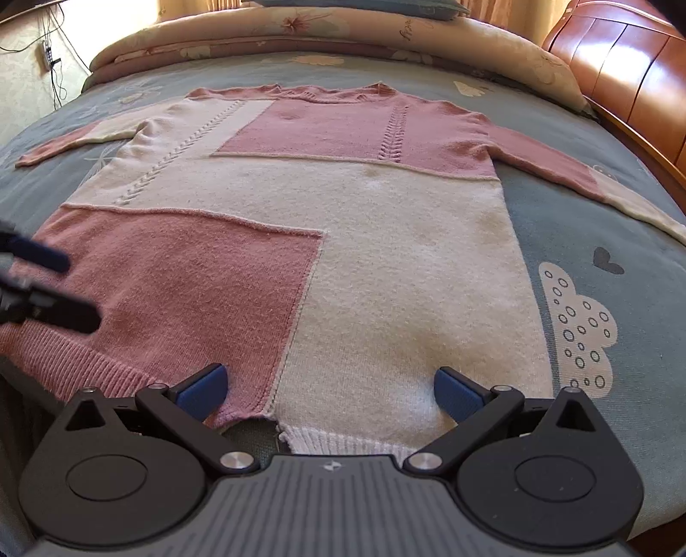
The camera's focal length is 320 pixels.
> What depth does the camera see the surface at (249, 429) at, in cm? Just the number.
13.2
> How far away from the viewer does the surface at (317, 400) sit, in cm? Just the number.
13.9
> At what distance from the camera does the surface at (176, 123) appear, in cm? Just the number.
35.1
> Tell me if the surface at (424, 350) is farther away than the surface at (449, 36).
No
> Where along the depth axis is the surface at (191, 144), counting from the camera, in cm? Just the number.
30.5
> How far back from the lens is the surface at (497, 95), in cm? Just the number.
54.6
